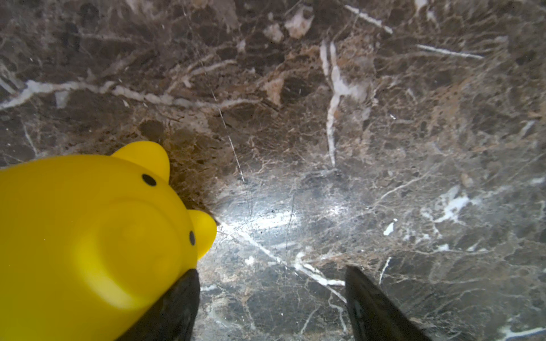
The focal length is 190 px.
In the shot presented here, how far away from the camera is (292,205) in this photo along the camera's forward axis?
14.4cm

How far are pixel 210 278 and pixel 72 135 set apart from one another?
5.61 inches

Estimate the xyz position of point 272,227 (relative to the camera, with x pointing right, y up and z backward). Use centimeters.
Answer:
(0.0, -4.3, -15.0)

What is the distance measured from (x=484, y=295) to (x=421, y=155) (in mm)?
145

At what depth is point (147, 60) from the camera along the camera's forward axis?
11.6 cm

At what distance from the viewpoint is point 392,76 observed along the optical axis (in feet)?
0.381

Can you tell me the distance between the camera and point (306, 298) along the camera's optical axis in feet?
0.563

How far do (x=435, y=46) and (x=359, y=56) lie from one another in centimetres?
4.3

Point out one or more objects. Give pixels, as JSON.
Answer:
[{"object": "yellow pig", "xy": [88, 236]}]

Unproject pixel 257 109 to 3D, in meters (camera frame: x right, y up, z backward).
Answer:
(-0.009, 0.036, -0.123)

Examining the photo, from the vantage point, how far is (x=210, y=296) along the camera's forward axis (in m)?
0.173

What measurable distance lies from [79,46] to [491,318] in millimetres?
378

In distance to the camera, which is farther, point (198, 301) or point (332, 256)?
point (332, 256)

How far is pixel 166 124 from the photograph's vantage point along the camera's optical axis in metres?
0.127

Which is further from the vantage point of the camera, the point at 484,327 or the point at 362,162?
the point at 484,327

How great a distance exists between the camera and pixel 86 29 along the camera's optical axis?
0.111m

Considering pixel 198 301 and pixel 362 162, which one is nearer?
pixel 198 301

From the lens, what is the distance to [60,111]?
0.126m
